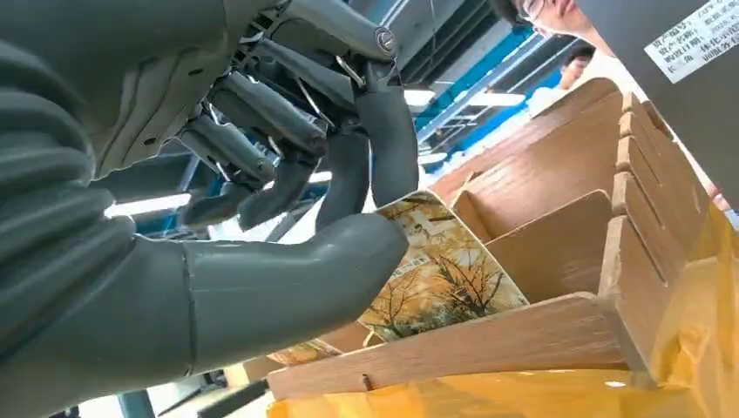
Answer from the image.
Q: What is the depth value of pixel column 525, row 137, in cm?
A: 22.3
